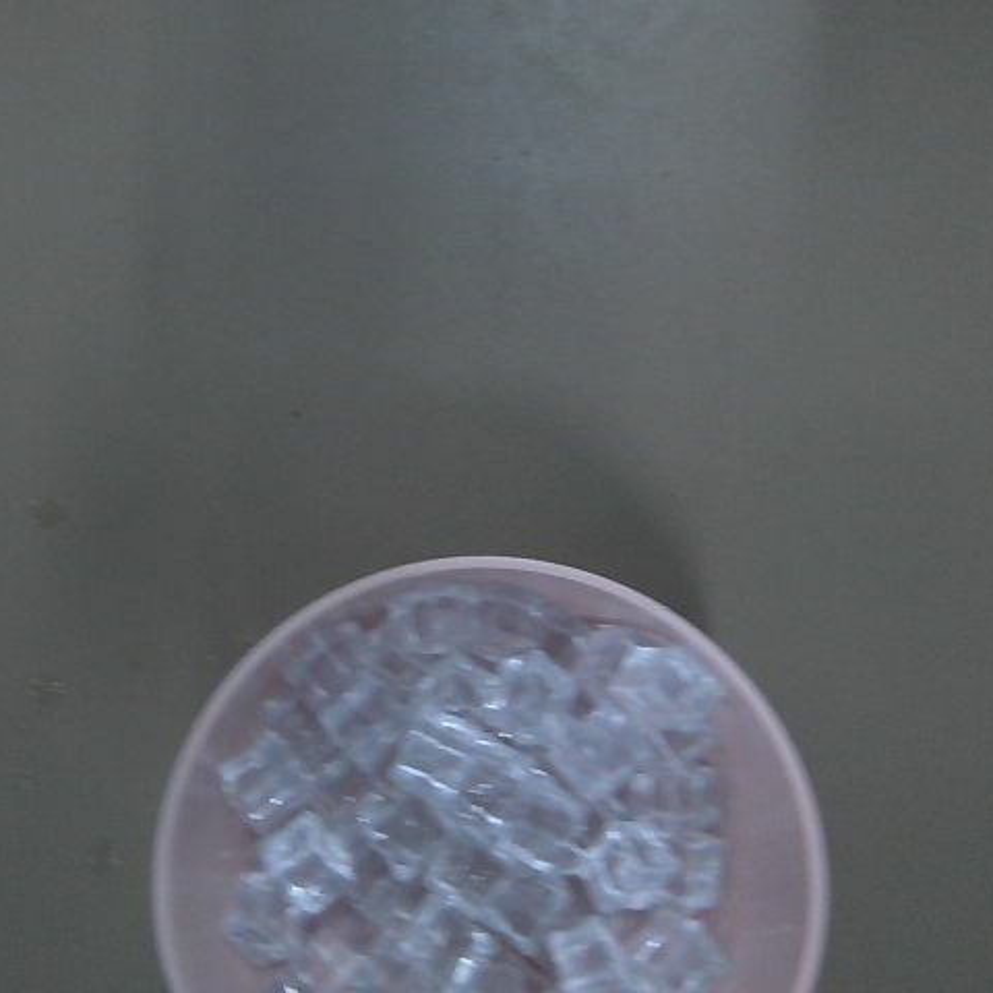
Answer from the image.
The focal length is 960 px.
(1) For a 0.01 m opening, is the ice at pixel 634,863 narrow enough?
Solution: no
